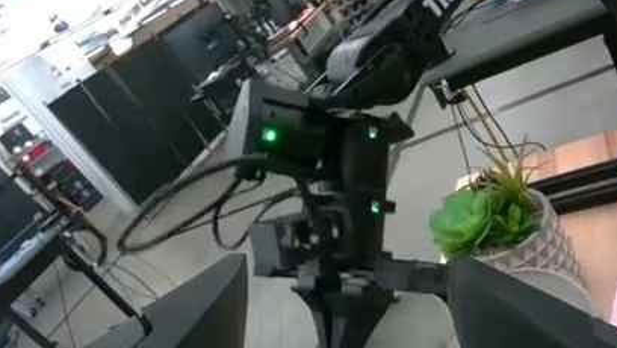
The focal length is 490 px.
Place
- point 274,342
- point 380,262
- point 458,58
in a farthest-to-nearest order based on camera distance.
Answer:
point 274,342 > point 458,58 > point 380,262

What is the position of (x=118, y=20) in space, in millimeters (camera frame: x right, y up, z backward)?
(-1757, 1416, -4545)

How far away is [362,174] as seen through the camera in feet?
1.230

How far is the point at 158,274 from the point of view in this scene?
363.2 centimetres

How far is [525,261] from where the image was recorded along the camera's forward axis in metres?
0.525

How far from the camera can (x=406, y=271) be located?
12.34 inches

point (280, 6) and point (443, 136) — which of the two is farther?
point (280, 6)

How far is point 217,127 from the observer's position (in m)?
4.859

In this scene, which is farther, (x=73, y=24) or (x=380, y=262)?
(x=73, y=24)

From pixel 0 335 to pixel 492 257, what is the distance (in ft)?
10.158

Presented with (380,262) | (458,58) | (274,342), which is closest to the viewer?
(380,262)

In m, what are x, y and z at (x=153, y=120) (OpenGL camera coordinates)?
(-1.478, 0.508, -4.673)

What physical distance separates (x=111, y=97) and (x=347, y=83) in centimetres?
459.3

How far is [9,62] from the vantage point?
4179mm

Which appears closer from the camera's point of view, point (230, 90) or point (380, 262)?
point (380, 262)

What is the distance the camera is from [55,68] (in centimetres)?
434.7

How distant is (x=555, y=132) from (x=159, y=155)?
352.8cm

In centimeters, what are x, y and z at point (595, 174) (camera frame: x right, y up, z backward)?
(41.7, -0.2, -71.2)

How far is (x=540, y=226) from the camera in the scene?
530 mm

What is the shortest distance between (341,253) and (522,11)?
2.894 feet

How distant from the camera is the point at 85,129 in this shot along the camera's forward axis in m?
4.453

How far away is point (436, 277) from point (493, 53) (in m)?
0.772

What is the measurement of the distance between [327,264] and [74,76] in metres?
4.677
